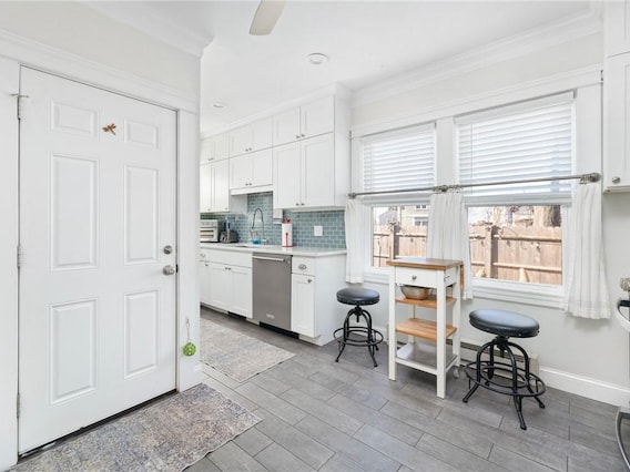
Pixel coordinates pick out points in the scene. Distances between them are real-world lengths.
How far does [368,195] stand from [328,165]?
0.55 metres

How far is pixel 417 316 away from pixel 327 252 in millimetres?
1111

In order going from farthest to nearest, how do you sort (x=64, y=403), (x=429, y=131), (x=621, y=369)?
(x=429, y=131), (x=621, y=369), (x=64, y=403)

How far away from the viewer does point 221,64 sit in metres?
2.80

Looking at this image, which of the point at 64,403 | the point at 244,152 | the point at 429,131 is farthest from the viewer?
the point at 244,152

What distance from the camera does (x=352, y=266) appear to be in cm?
338

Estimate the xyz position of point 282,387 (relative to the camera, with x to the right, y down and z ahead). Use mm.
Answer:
(-254, 1167, 2356)

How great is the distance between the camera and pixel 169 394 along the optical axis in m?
2.23

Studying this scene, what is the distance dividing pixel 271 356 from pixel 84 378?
1.48m

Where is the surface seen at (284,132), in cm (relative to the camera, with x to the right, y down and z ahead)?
(-37, -125, 368)

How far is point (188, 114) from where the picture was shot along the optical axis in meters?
2.29

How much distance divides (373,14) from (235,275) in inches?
118

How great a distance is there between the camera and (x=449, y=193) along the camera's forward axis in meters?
2.75

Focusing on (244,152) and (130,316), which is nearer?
(130,316)

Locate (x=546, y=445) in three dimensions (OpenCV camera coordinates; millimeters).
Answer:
(1296, 1179, 1736)

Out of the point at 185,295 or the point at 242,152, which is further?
the point at 242,152

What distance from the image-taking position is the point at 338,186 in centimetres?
335

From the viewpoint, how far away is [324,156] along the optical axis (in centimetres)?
335

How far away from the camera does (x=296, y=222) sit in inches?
161

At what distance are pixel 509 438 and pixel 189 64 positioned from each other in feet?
10.8

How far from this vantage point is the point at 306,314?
10.3 ft

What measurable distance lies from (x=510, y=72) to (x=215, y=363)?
352 centimetres

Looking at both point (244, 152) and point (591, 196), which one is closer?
point (591, 196)
